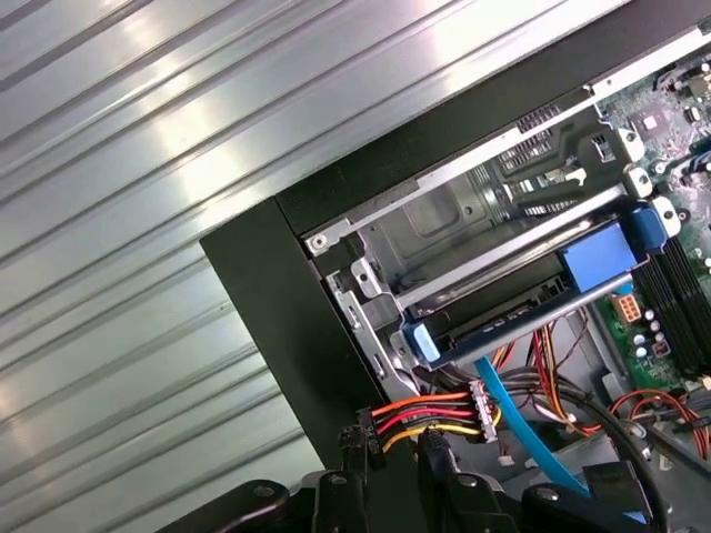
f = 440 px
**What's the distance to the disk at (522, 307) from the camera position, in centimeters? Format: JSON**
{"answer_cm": 19.3}

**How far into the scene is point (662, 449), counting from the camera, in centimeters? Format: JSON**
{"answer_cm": 29.6}

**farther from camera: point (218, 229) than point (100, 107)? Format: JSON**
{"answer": false}

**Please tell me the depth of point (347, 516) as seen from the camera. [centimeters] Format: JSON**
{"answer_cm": 9.2}

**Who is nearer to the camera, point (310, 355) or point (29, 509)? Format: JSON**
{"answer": "point (310, 355)"}

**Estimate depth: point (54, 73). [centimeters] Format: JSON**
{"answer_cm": 34.1}

